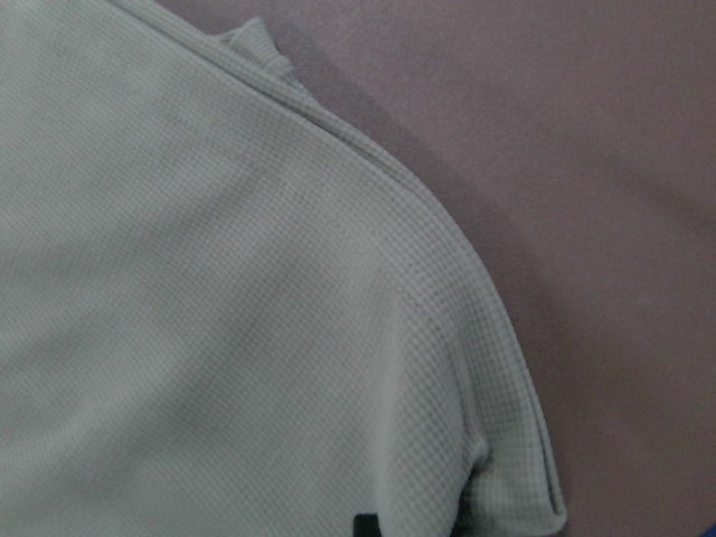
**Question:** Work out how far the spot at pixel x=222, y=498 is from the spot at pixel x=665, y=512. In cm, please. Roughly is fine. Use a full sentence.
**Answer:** The Euclidean distance from the spot at pixel x=222, y=498 to the spot at pixel x=665, y=512 measures 13 cm.

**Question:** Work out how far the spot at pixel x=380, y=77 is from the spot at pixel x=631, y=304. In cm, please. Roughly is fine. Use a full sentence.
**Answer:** The Euclidean distance from the spot at pixel x=380, y=77 to the spot at pixel x=631, y=304 measures 11 cm.

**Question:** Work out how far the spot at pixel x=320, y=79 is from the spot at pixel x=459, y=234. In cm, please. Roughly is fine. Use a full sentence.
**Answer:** The Euclidean distance from the spot at pixel x=320, y=79 to the spot at pixel x=459, y=234 measures 8 cm.

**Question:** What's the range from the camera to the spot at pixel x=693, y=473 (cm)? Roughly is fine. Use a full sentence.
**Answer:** The camera is separated from the spot at pixel x=693, y=473 by 14 cm.

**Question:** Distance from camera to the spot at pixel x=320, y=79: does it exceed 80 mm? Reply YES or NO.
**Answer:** YES

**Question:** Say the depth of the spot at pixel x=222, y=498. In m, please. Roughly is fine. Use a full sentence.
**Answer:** The spot at pixel x=222, y=498 lies at roughly 0.17 m from the camera.

